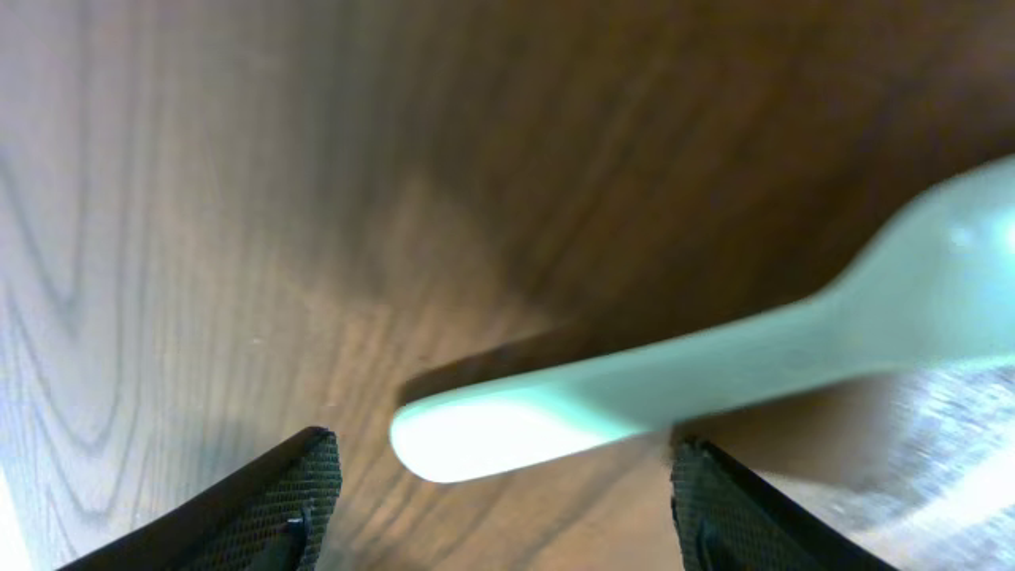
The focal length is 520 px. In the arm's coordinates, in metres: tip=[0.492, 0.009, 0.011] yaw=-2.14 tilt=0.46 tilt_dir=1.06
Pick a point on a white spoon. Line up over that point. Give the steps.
White spoon: at (914, 311)
Where the gripper would land: (538, 417)
Error right in the image ≈ 0.054 m
Error up in the image ≈ 0.039 m
Image right, in the arm's axes = (cos(yaw), sin(yaw)) = (cos(-2.14), sin(-2.14)) = (-0.539, -0.842)
Image up, in the arm's axes = (-sin(yaw), cos(yaw)) = (0.842, -0.539)
Move = error right × image right + error up × image up = 0.054 × (-0.539, -0.842) + 0.039 × (0.842, -0.539) = (0.004, -0.066) m
New position = tip + move = (0.492, 0.009) + (0.004, -0.066) = (0.496, -0.057) m
Distance to move = √(0.004² + (-0.066)²) = 0.066 m
Lined up already (within 0.02 m)? 0.066 ≥ 0.02, so no
